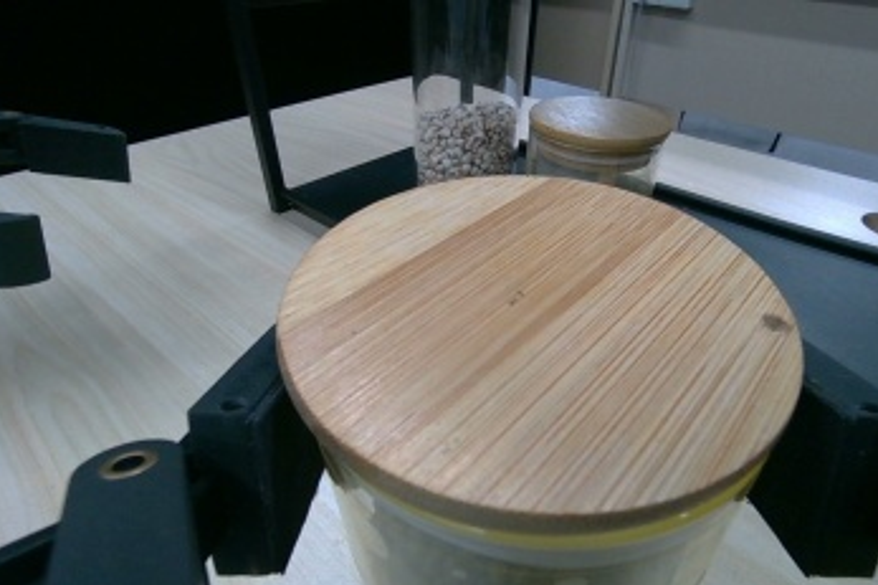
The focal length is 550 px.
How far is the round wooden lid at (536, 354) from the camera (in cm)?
7.2
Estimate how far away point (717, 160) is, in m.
0.599
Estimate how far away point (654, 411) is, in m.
0.065
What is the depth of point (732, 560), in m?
0.218
